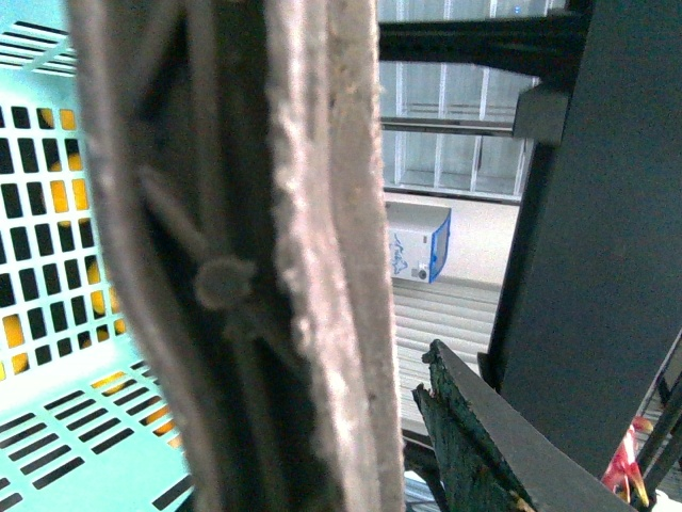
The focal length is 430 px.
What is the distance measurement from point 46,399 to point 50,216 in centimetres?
12.5

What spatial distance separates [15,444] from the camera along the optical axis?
259 mm

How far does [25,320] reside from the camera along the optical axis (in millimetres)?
274

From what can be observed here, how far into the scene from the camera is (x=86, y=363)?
0.31m

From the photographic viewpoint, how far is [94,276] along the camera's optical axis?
0.30 meters

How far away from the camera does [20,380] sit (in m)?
0.28

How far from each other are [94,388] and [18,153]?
166 mm

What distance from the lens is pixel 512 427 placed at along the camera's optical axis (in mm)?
74

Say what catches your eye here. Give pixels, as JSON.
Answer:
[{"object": "basket handle", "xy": [321, 214]}, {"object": "white chest freezer", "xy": [418, 243]}]

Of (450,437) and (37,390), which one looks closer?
(450,437)

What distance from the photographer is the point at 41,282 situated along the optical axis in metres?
0.28

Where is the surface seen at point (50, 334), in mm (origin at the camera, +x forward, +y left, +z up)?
(287, 197, -49)

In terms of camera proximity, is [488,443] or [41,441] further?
[41,441]

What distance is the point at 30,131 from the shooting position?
258 millimetres

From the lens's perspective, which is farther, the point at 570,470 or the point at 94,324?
the point at 94,324

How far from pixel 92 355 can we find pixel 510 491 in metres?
0.32

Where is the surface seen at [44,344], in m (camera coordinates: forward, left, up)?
(0.285, 0.200, -0.056)

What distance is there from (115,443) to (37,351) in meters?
0.08
